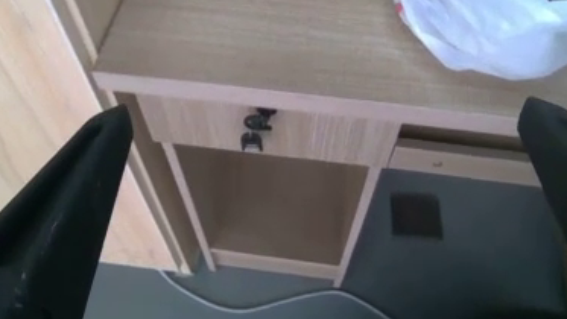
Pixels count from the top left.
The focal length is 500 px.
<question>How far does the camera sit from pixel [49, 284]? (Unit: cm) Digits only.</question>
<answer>8.7</answer>
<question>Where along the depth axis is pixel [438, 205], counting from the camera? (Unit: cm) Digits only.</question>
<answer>120.3</answer>
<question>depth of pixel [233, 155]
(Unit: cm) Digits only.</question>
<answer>110.9</answer>
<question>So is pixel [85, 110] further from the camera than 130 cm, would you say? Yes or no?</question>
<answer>no</answer>
